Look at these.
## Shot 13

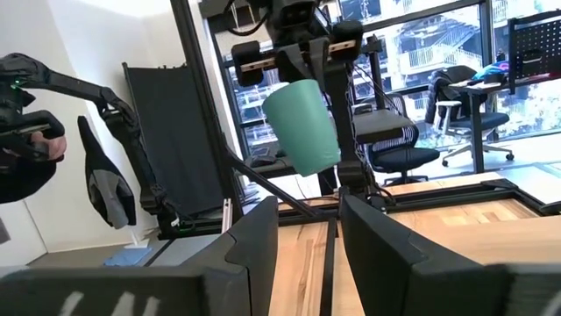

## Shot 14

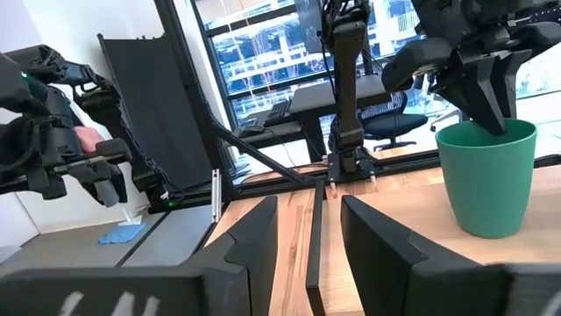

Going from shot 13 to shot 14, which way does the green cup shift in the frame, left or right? right
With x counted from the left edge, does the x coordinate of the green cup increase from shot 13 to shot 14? yes
